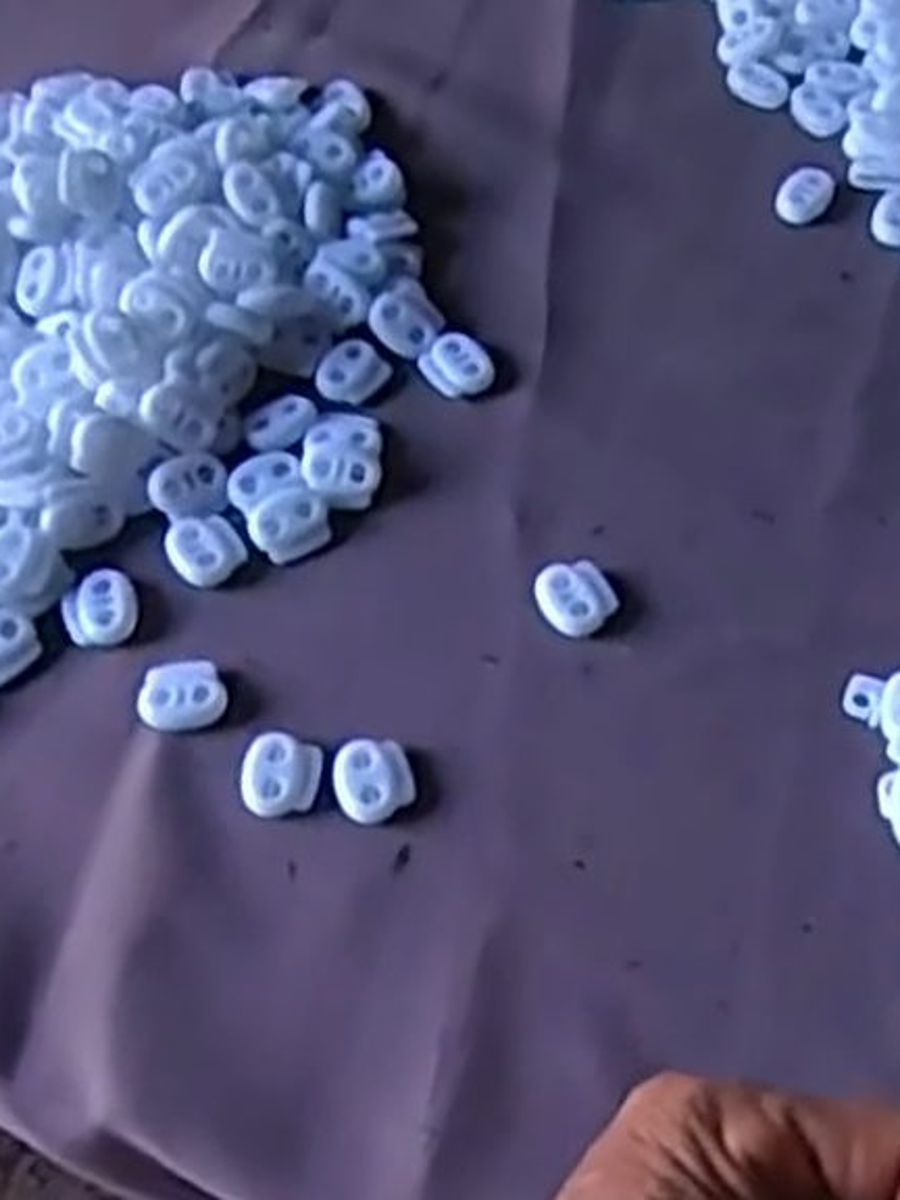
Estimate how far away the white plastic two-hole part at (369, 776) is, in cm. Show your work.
Opposite edges: (374, 739), (374, 825)
Real span: about 2.2 cm
Span in the image = 825 - 739 = 86 px
Focal length: about 1550 px
Depth = focal length * real span / span in the image = 1550 * 2.2 / 86 = 39.7 cm
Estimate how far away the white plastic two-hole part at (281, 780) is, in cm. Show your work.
Opposite edges: (278, 731), (278, 818)
Real span: about 2.2 cm
Span in the image = 818 - 731 = 87 px
Depth = focal length * real span / span in the image = 1550 * 2.2 / 87 = 39.2 cm
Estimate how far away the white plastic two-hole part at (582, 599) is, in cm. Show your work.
Opposite edges: (534, 599), (619, 599)
Real span: about 2.3 cm
Span in the image = 619 - 534 = 85 px
Depth = focal length * real span / span in the image = 1550 * 2.3 / 85 = 41.9 cm
